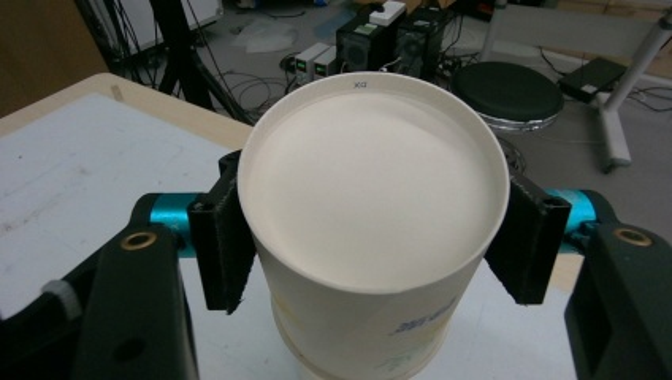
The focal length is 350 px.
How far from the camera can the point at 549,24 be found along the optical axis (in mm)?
1422

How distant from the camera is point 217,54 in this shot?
6.850ft

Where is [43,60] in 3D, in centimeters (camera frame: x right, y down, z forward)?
(-127.9, -57.0, 149.9)

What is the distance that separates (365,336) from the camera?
83 millimetres

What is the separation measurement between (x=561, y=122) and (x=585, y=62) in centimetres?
68.9

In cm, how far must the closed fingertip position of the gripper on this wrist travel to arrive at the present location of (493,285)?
27.3

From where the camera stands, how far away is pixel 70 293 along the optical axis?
67 mm

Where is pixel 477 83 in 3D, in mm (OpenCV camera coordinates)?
(411, -309, 984)

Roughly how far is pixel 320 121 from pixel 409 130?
0.026 metres

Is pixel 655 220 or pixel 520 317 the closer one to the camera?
pixel 520 317

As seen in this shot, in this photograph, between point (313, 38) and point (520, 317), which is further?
point (313, 38)

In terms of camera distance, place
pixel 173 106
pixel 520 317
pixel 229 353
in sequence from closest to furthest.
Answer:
pixel 229 353 → pixel 520 317 → pixel 173 106

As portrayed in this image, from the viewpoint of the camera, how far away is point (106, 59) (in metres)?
1.743

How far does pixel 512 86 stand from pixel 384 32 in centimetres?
69.0

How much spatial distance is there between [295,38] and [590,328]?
2405 millimetres

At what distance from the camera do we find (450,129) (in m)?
0.097

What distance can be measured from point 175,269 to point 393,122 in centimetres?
6.9

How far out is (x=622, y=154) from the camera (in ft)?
4.356

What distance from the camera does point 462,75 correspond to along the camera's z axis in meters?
1.015

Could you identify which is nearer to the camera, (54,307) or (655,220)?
(54,307)

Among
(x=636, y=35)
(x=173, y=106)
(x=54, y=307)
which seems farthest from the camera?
(x=636, y=35)

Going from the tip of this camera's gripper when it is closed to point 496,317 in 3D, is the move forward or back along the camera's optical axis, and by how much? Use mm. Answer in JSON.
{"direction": "forward", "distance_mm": 196}

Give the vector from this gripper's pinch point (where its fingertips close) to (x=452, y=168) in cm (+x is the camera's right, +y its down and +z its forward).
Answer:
(2.2, -1.4, -2.1)

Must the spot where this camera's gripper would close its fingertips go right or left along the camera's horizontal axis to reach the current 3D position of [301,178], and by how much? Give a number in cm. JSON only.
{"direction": "left", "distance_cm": 1.8}

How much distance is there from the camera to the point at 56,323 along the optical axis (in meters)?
0.063

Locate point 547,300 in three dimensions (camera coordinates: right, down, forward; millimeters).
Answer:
(199, 102, 319)

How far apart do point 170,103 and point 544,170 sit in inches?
54.06
